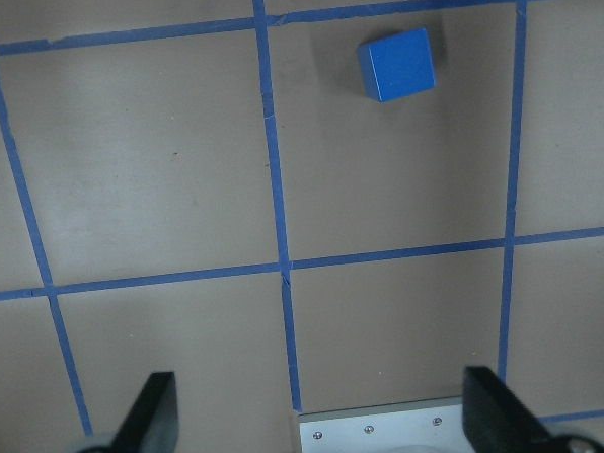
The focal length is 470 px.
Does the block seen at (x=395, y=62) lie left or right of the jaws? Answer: Right
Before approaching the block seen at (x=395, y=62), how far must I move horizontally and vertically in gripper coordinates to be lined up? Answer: Right by 0.082 m; up by 0.153 m
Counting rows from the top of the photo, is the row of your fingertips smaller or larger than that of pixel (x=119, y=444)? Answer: Smaller
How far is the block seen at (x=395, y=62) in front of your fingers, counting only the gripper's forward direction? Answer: 0.249 m
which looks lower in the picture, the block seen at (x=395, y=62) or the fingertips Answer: The fingertips
